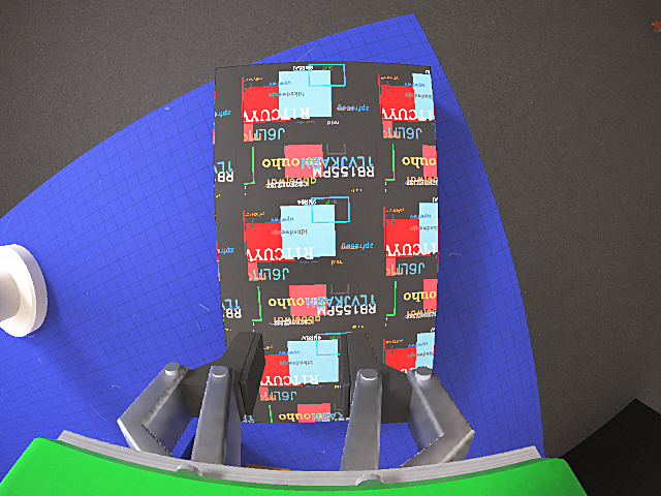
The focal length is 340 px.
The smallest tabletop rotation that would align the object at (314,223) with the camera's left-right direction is 88 deg.
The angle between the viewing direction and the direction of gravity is 7 deg.
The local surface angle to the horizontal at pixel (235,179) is 0 deg.
